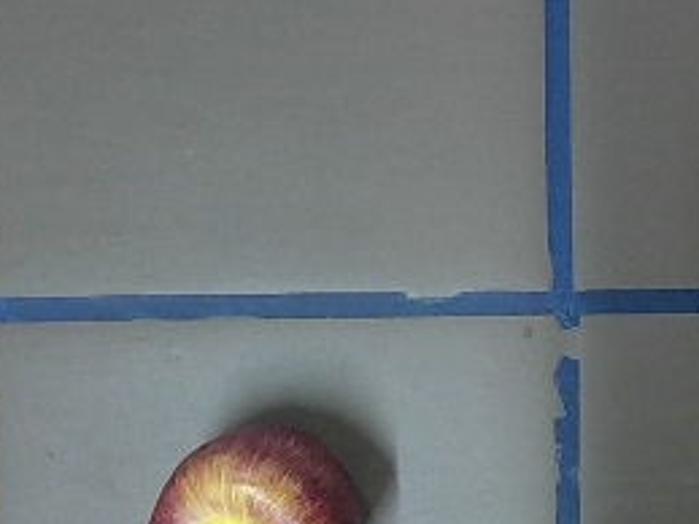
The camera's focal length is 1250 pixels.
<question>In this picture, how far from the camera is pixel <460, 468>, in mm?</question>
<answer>Close to 500 mm.</answer>
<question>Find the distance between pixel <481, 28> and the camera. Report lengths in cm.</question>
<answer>About 49.2 cm from the camera.</answer>
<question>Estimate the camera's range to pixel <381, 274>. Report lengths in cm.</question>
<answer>Estimated at 50.1 cm.</answer>
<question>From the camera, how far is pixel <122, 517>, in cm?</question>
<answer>About 51.9 cm from the camera.</answer>
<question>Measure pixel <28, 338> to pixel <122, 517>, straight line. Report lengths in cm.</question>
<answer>Roughly 8.0 cm in a straight line.</answer>
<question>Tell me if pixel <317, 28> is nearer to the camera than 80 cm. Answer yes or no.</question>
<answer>Yes</answer>
